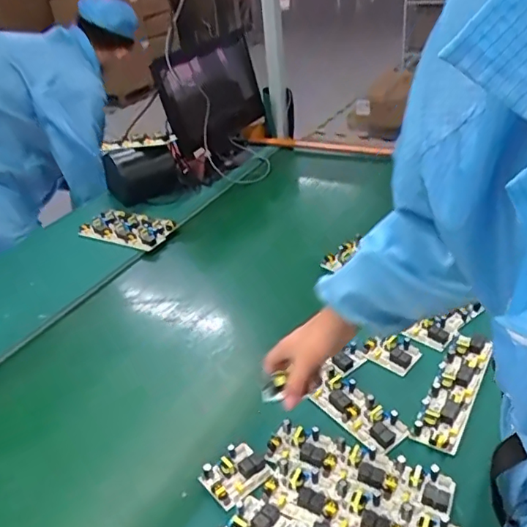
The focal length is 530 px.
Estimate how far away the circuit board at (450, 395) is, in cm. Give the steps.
Endpoints: (476, 335), (433, 449)
True span ≈ 18.2 cm
Apparent span = √((476 − 433)² + (449 − 335)²) = 122 px
Distance = focal length × true span / apparent span = 530 × 18.2 / 122 = 79.1 cm
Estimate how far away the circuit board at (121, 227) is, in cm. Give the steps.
Endpoints: (81, 224), (165, 241)
True span ≈ 21.5 cm
Apparent span = √((165 − 81)² + (241 − 224)²) = 86 px
Distance = focal length × true span / apparent span = 530 × 21.5 / 86 = 132.5 cm
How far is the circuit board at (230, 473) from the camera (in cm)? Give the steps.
Endpoints: (212, 497), (263, 455)
True span ≈ 8.6 cm
Apparent span = √((263 − 212)² + (497 − 455)²) = 66 px
Distance = focal length × true span / apparent span = 530 × 8.6 / 66 = 69.1 cm
